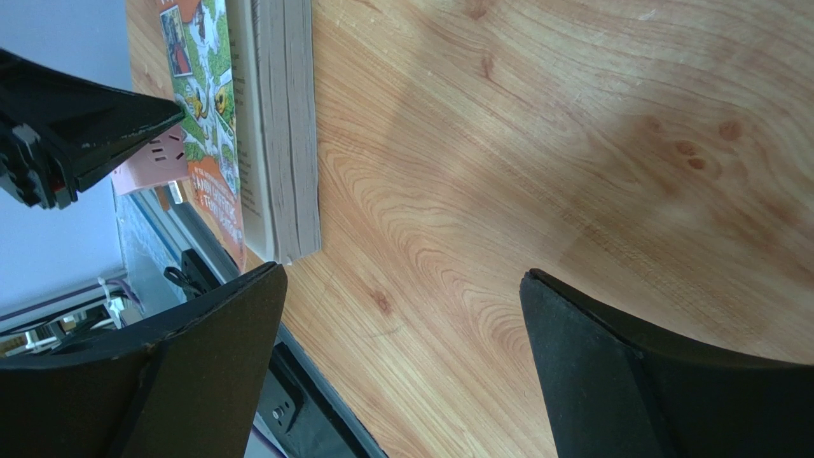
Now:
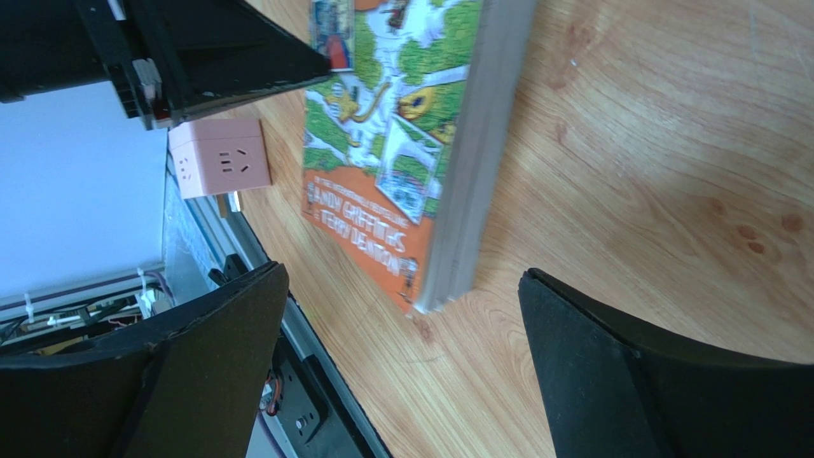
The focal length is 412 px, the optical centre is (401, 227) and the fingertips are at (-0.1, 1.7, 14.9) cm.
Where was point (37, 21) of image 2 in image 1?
out of view
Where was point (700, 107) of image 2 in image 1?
[625, 14]
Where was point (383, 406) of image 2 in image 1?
[353, 385]
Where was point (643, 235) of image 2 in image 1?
[583, 168]
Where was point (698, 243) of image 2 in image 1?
[638, 168]
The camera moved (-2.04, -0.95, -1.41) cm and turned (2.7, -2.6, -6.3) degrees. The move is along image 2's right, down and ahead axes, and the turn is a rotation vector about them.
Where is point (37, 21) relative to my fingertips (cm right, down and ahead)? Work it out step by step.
In image 1: out of view, so can't triangulate
Estimated depth ≈ 15.1 cm
Right of the camera ≈ -13.5 cm
Down from the camera ≈ -7.6 cm
Offset = (right, down, depth) - fingertips = (-13.5, -7.6, 15.1) - (-0.1, 1.7, 14.9) = (-13.4, -9.3, 0.2) cm
Between the fingers? no
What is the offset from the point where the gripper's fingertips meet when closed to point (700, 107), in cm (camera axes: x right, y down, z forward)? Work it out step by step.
In image 1: (625, 14)
Lens distortion: small
With the camera's turn undone = (625, 14) rotated by (-2.7, 2.6, 6.3) degrees = (666, 59)
Disparity in y = 59 - 107 = -48 px
Pixels from centre = 59 - 227 = -168 px
Depth = (focal length * move down - pixels from centre * move ahead) / disparity = (412 * (-0.95) - (-168) * (-1.41)) / (-48) = (-391.4 - 236.88) / (-48) = -628.28 / (-48) = 13.1 cm
Right of the camera ≈ 9.7 cm
Down from the camera ≈ -3.9 cm
Offset = (right, down, depth) - fingertips = (9.7, -3.9, 13.1) - (-0.1, 1.7, 14.9) = (9.8, -5.6, -1.8) cm
Between the fingers? no
